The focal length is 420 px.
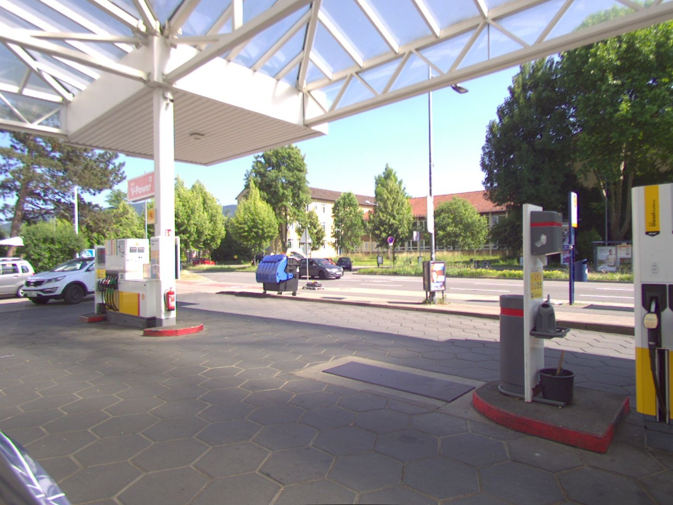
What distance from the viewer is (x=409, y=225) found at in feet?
135

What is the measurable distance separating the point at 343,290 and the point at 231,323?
37.0 ft

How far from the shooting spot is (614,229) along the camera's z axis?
3803cm

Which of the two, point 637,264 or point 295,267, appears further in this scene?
point 295,267

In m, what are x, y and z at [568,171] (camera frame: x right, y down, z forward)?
(20.40, -6.89, 35.89)

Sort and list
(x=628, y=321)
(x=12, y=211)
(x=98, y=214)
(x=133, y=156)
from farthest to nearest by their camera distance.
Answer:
(x=98, y=214)
(x=12, y=211)
(x=133, y=156)
(x=628, y=321)

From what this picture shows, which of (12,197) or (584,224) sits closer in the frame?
(12,197)

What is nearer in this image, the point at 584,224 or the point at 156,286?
the point at 156,286

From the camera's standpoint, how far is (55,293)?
48.5 ft

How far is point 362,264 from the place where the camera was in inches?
2314

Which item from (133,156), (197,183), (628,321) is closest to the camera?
(628,321)

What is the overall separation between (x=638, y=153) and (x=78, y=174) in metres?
42.3

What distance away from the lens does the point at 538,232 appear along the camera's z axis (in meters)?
40.2

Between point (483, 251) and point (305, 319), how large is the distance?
66280 millimetres

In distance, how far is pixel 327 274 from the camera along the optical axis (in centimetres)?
2927

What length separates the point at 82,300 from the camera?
15.4 m

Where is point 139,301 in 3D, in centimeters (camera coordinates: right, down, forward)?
(-422, 103, 922)

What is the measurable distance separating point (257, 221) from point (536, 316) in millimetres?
34059

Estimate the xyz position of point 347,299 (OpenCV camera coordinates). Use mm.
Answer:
(426, 1659, 15237)

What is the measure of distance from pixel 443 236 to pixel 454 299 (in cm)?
4229

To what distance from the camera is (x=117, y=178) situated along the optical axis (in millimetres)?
33675

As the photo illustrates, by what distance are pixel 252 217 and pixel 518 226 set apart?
28.9 m

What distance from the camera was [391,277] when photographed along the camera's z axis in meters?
31.2
